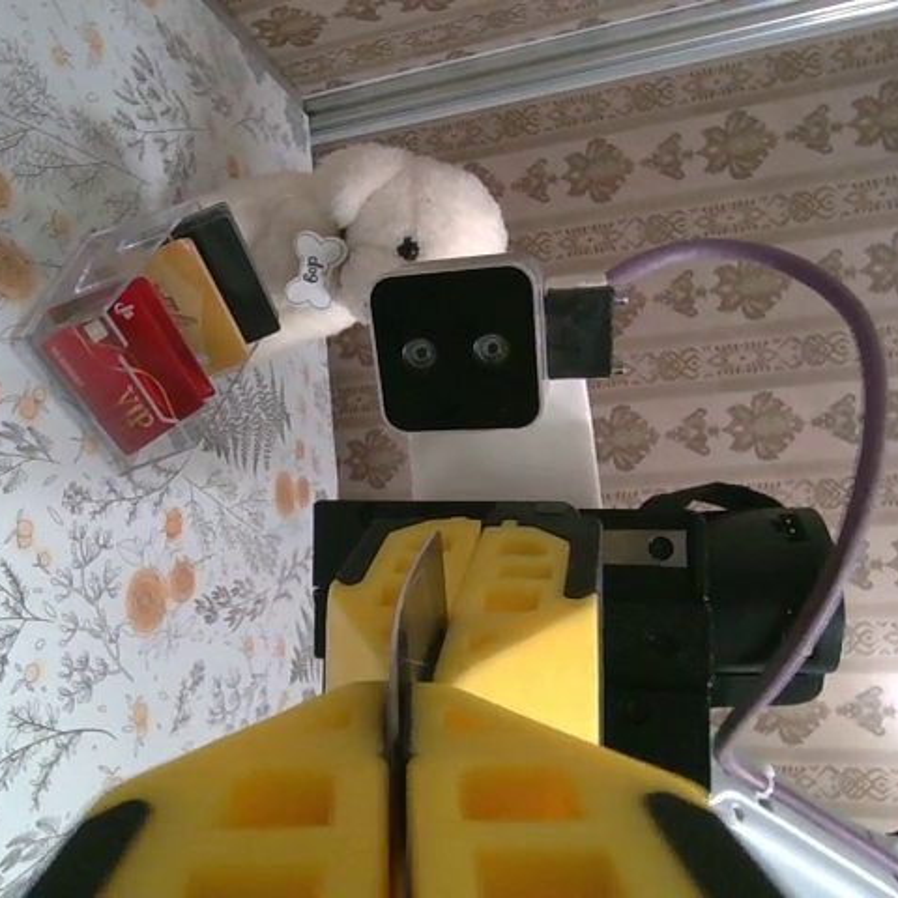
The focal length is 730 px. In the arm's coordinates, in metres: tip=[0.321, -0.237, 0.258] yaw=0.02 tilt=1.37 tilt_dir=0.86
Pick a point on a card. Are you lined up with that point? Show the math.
Card: at (410, 608)
Going straight down, the gripper lands: left of the picture
Offset right in the picture ≈ 0.005 m
Offset up in the picture ≈ 0.015 m
Picture right, in the arm's axes = (cos(yaw), sin(yaw)) = (cos(0.02), sin(0.02)) = (1.000, 0.020)
Picture up, in the arm's axes = (-sin(yaw), cos(yaw)) = (-0.020, 1.000)
Move = offset right * picture right + offset up * picture up = 0.005 * (1.000, 0.020) + 0.015 * (-0.020, 1.000) = (0.005, 0.015) m
Goal = tip + move = (0.321, -0.237) + (0.005, 0.015) = (0.326, -0.222) m
Distance to move = sqrt(0.005^2 + 0.015^2) = 0.016 m
Lined up (within 0.02 m)? 0.016 < 0.02, so yes
